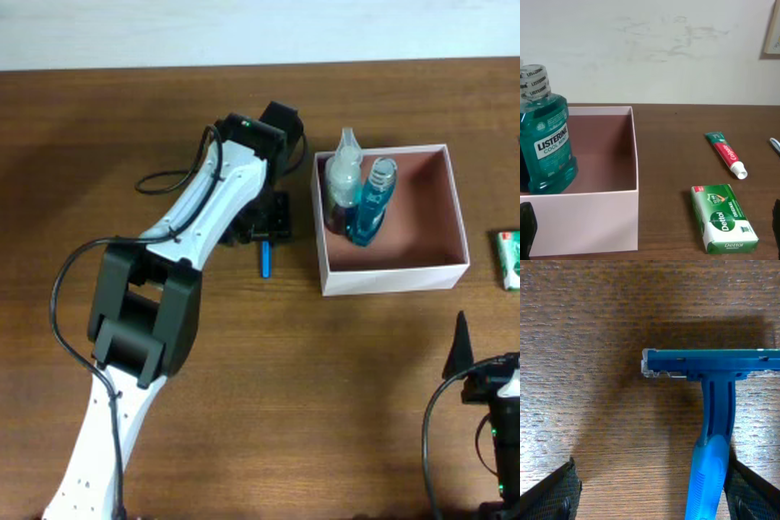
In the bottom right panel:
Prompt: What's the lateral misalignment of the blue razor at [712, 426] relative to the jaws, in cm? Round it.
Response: right by 2

